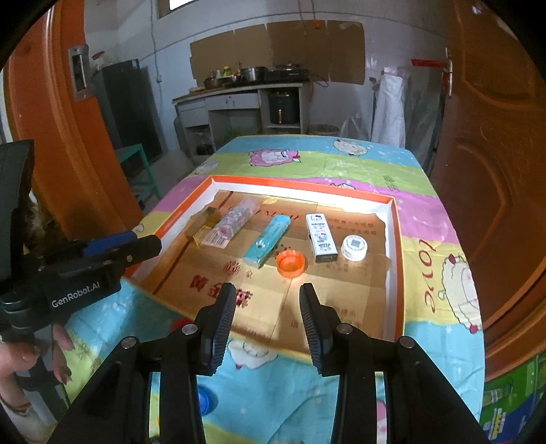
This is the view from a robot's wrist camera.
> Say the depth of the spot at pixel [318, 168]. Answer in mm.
~396 mm
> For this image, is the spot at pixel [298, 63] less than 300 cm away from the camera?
Yes
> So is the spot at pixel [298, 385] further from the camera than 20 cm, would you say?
No
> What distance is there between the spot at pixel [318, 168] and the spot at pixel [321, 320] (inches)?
~14.2 in
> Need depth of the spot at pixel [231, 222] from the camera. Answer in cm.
~26.2 cm
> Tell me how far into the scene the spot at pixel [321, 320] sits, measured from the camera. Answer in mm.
~84 mm
